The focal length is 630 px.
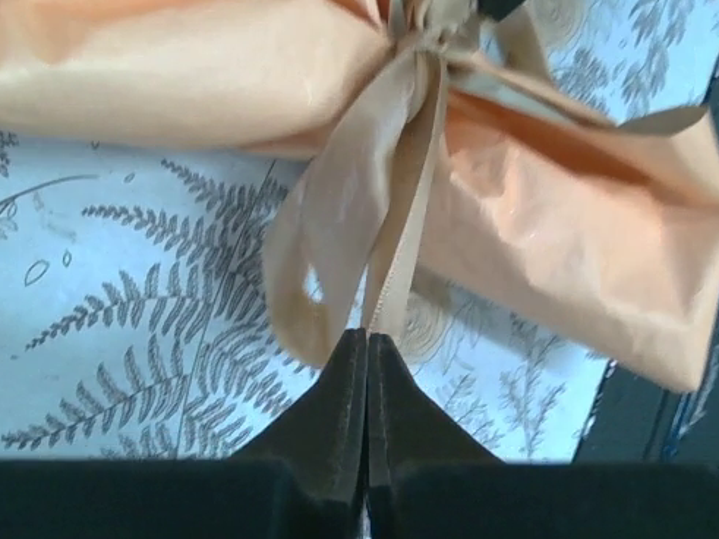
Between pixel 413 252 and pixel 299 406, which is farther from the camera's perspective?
pixel 413 252

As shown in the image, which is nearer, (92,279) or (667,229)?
(92,279)

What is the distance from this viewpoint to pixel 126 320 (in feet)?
0.658

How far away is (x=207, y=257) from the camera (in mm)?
210

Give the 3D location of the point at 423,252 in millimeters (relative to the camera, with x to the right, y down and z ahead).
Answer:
(20, -5, 199)

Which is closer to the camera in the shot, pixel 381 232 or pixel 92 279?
pixel 381 232

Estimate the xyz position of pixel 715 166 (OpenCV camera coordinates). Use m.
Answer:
(0.120, -0.035, 0.206)

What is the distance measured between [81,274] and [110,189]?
2.7cm

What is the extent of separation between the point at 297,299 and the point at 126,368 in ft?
0.194

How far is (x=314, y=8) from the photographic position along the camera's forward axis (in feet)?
0.542

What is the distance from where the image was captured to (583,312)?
0.202 metres

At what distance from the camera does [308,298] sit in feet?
0.638

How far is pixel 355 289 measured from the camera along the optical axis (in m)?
0.165

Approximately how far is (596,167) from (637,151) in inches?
0.53

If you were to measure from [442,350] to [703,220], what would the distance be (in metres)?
0.108

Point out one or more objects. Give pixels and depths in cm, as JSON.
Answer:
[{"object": "ribbon", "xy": [401, 221], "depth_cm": 16.0}]

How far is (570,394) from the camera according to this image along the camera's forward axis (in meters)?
0.286

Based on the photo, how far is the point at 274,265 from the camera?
0.197 metres
